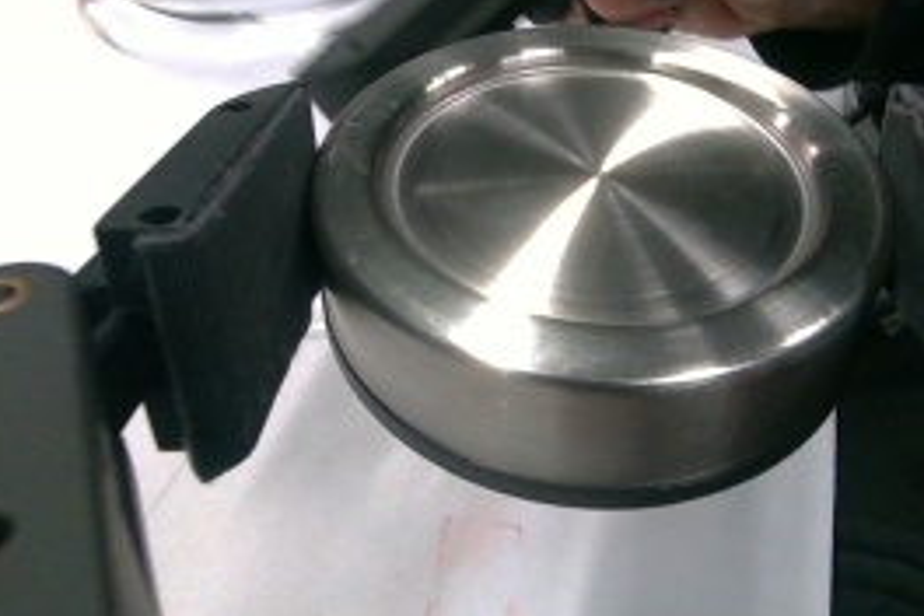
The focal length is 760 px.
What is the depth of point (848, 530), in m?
0.239
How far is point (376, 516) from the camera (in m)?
0.233
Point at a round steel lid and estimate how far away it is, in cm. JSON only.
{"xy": [596, 201], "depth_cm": 10.3}
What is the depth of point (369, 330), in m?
0.089
